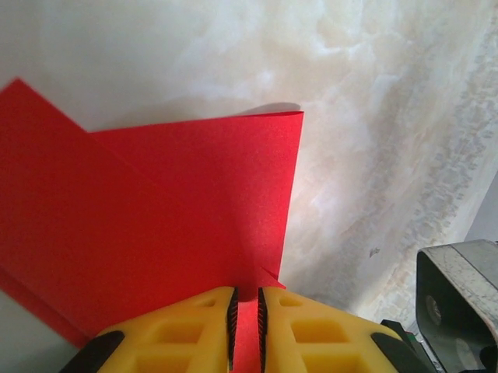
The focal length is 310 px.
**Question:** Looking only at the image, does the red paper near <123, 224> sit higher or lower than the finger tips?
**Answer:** higher

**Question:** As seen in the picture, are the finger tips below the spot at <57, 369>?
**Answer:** no

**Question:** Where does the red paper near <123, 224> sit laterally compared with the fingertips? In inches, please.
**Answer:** left by 0.9 inches

